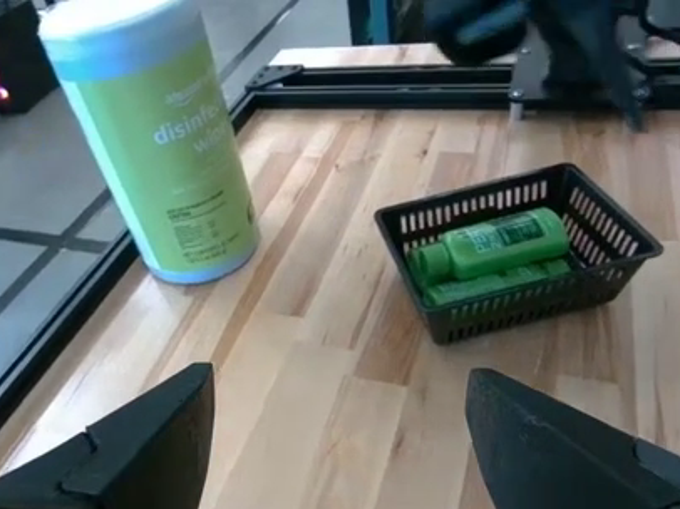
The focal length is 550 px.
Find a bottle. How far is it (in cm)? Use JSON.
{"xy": [518, 240], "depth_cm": 36.7}
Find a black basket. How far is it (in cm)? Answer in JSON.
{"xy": [454, 211], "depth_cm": 41.4}
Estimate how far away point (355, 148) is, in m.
0.586
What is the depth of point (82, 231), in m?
2.306
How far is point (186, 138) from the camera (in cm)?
38.0
